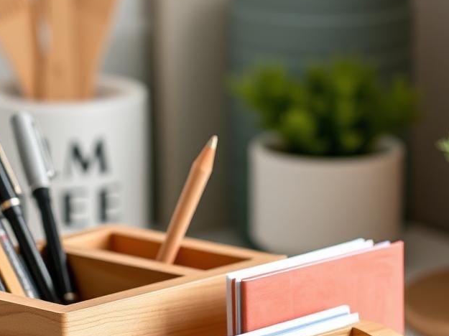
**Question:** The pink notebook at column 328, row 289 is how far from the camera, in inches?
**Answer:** 43

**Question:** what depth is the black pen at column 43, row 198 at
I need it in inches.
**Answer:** 45

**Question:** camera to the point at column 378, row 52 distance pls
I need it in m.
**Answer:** 1.63

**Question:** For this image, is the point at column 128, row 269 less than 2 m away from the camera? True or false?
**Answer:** true

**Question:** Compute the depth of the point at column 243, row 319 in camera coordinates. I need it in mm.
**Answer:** 1047

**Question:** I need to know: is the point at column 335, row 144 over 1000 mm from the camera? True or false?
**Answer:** true

